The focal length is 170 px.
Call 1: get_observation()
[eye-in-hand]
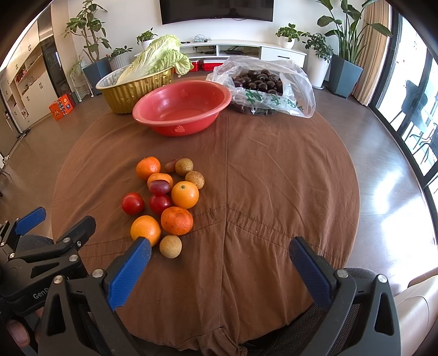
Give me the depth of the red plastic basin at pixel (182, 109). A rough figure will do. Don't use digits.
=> Three hundred fifty-six millimetres.
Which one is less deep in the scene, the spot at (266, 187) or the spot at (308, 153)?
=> The spot at (266, 187).
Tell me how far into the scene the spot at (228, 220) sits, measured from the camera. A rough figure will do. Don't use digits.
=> Two hundred nine millimetres.
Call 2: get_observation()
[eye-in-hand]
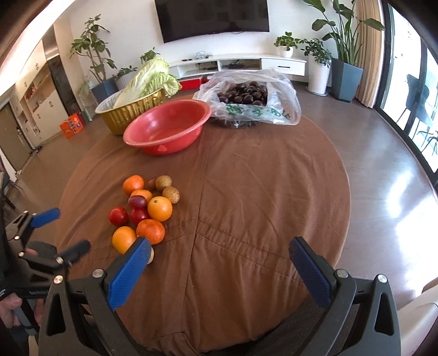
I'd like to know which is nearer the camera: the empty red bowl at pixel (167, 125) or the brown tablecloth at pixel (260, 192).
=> The brown tablecloth.
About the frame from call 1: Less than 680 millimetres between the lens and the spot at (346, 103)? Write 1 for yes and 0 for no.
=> 0
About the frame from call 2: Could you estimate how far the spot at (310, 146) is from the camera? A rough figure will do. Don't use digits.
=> Three hundred millimetres.
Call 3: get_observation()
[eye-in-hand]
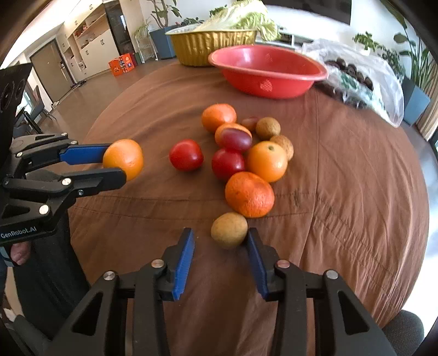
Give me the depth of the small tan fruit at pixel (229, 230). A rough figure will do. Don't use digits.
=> One hundred twelve millimetres.
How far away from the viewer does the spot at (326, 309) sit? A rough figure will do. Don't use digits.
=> Forty-nine millimetres.
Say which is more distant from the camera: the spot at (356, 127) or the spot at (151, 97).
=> The spot at (151, 97).
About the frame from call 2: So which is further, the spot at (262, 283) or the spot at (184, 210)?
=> The spot at (184, 210).
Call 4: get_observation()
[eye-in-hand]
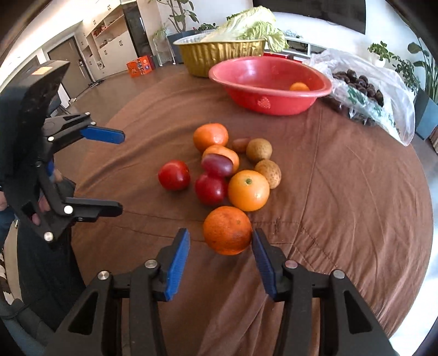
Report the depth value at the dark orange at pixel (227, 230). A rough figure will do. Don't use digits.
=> One hundred ten millimetres.
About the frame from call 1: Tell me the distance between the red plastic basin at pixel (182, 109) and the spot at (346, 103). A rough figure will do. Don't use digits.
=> Two thousand two hundred eleven millimetres.
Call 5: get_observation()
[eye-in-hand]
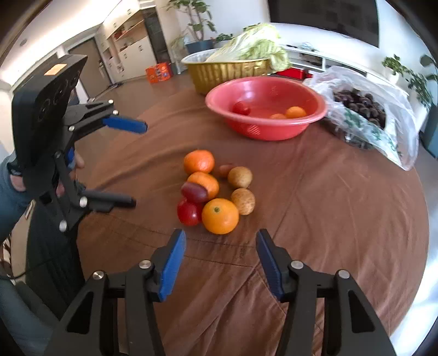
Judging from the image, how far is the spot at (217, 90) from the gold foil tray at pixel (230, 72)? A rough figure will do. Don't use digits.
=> Eighty-eight millimetres.
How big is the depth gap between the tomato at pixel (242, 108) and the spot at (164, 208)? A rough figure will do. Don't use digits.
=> Seventy-four millimetres.
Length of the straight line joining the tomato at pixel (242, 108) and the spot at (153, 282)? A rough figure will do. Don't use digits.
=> Two hundred eighty-five millimetres.
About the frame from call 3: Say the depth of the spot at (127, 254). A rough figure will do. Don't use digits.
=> One hundred twenty-five millimetres.
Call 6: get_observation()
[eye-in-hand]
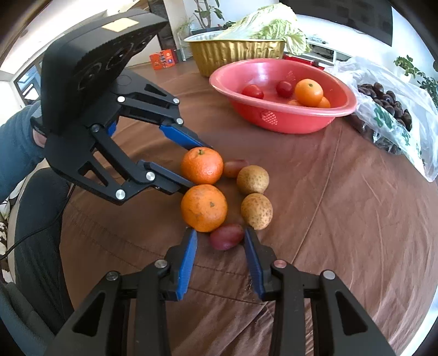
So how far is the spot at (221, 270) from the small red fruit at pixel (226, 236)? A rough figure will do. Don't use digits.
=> Twenty-seven millimetres.
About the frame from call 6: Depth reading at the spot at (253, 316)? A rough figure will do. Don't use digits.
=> Ninety-two millimetres.
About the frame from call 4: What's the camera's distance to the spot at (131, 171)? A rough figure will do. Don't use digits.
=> One hundred ninety-seven millimetres.
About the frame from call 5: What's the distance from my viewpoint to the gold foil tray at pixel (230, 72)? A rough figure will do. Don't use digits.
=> Two hundred ninety-eight millimetres.
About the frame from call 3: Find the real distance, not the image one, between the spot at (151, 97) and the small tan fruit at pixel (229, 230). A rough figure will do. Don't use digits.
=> Two hundred eighty-four millimetres.
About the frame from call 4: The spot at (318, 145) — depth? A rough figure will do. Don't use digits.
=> One hundred eighty-two millimetres.
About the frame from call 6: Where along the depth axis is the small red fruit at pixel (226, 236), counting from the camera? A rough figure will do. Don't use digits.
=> One hundred seventeen millimetres.
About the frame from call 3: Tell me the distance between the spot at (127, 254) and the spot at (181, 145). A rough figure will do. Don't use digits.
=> One hundred eleven millimetres.
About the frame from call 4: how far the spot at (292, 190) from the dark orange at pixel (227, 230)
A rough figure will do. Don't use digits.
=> Eighty-three millimetres.
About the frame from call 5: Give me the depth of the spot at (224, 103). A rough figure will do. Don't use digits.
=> Two hundred sixty-nine millimetres.
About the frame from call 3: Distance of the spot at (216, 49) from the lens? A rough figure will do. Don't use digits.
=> Two hundred sixty-eight millimetres.
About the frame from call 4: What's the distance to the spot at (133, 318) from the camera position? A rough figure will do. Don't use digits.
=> Forty-three millimetres.
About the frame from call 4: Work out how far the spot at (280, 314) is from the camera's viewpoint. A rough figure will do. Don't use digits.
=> Ninety-six millimetres.
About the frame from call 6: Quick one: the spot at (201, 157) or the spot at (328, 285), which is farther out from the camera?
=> The spot at (201, 157).
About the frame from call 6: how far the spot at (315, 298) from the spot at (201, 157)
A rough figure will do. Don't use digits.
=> One hundred thirty-two millimetres.
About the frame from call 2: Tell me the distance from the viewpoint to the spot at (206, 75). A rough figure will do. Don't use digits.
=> One thousand seven hundred eighty-nine millimetres.
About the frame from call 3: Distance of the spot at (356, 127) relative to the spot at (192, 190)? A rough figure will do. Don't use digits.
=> Two hundred sixty millimetres.
